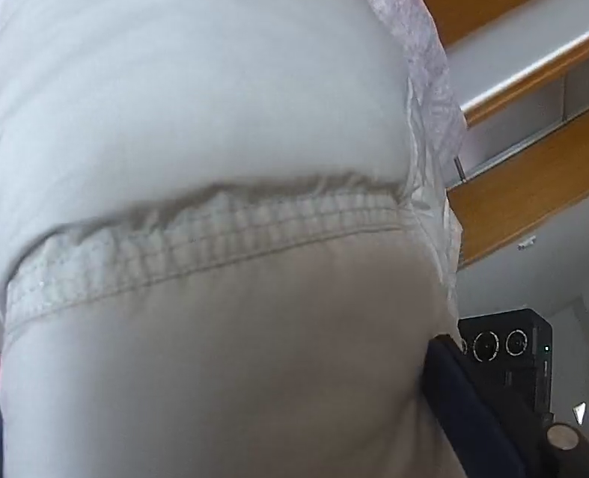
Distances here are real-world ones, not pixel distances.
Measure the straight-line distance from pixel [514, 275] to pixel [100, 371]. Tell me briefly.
~2527 millimeters
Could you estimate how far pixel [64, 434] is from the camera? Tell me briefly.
It's roughly 69 millimeters from the lens.
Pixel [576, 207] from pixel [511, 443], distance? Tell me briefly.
Roughly 1912 millimeters in a straight line.
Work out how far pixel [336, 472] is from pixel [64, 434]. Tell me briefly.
Close to 54 millimeters.
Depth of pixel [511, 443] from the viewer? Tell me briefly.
Close to 73 millimeters.
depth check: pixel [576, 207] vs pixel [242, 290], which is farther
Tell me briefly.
It's pixel [576, 207].
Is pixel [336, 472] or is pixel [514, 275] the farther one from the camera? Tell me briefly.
The more distant is pixel [514, 275].
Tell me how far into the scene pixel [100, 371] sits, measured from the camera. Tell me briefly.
73 millimeters from the camera.
